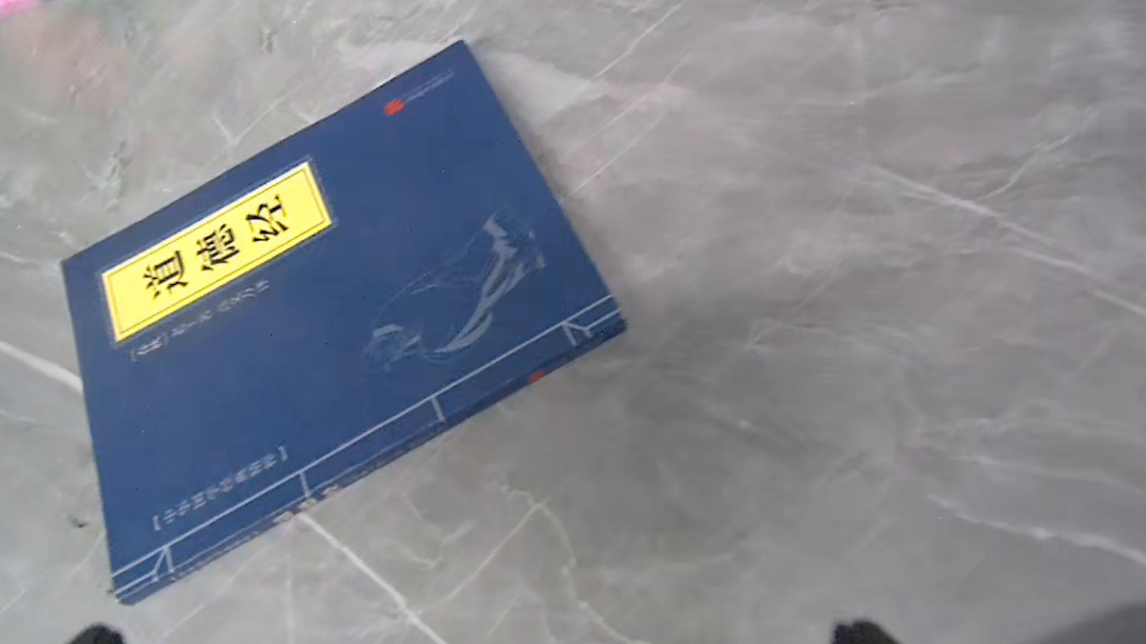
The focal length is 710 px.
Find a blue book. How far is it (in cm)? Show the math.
Location: (368, 282)
Endpoints: (91, 437), (547, 184)
Size in pixels = √((547 - 91)² + (437 - 184)²) = 521 px
Real size ≈ 18.5 cm
Distance = focal length · real size / size in pixels = 710 · 18.5 / 521 = 25.2 cm
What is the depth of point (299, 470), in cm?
23.2
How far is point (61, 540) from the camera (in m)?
0.251
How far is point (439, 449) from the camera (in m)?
0.234
